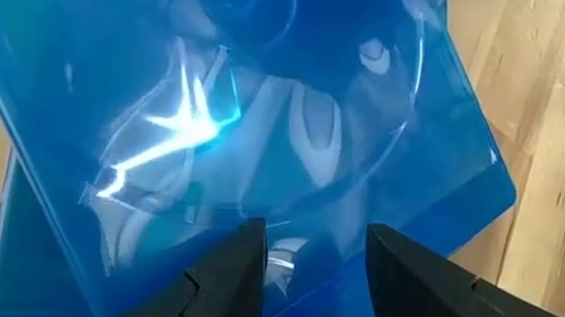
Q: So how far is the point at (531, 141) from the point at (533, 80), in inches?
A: 1.0 in
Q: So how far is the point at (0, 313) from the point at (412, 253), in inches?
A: 3.3 in
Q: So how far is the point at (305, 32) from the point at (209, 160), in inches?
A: 1.7 in
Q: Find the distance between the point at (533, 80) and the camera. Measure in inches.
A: 6.7 in
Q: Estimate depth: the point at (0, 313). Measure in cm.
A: 8.7 cm
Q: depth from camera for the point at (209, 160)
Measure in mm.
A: 105 mm
